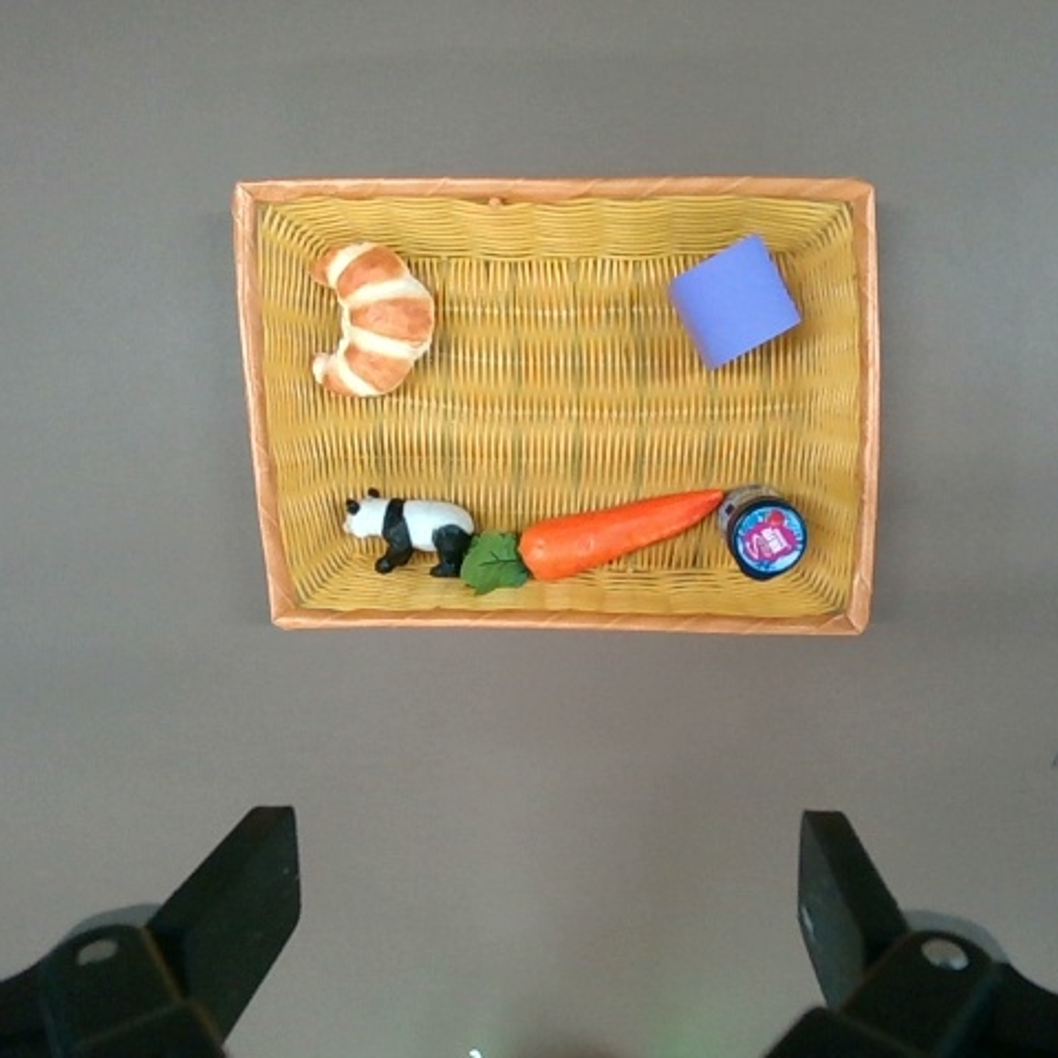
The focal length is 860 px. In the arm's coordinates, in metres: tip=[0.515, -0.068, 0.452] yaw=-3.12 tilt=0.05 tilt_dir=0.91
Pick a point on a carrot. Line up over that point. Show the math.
Carrot: pixel (567, 545)
Where the gripper would land: (606, 551)
Gap right in the picture ≈ -0.027 m
Gap up in the picture ≈ 0.006 m
Picture right, in the arm's axes = (cos(yaw), sin(yaw)) = (cos(-3.12), sin(-3.12)) = (-1.000, -0.022)
Picture up, in the arm's axes = (-sin(yaw), cos(yaw)) = (0.022, -1.000)
Move = gap right · picture right + gap up · picture up = -0.027 · (-1.000, -0.022) + 0.006 · (0.022, -1.000) = (0.027, -0.005) m
Goal = tip + move = (0.515, -0.068) + (0.027, -0.005) = (0.542, -0.073) m
Distance to move = √(0.027² + (-0.005)²) = 0.027 m
Lined up to begin with (within 0.02 m)? 0.027 ≥ 0.02, so no
